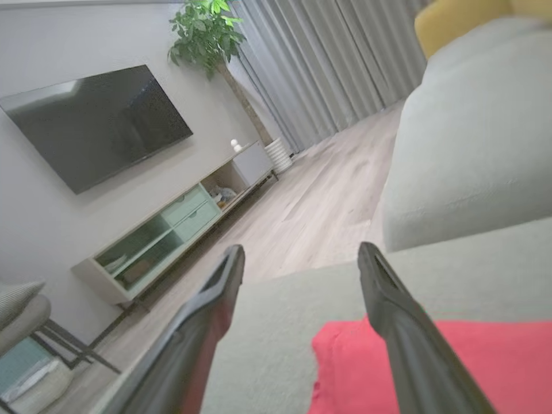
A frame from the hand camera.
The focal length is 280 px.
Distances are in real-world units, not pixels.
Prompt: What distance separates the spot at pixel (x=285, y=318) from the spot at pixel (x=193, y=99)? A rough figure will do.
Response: I get 312 centimetres.

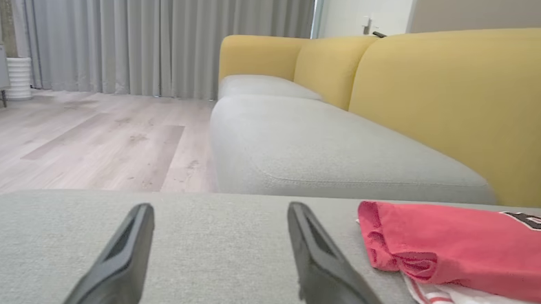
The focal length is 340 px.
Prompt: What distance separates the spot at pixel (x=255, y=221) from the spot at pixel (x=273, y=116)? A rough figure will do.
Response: I get 72 centimetres.

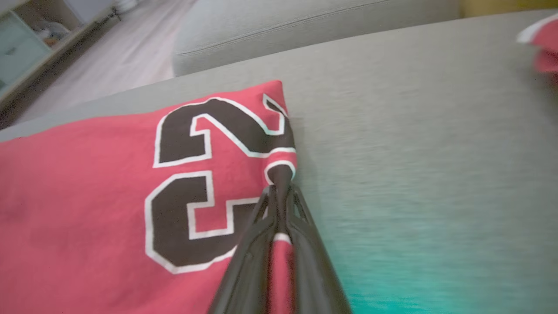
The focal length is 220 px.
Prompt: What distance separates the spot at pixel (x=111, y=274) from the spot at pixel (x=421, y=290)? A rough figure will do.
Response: I get 12 centimetres.

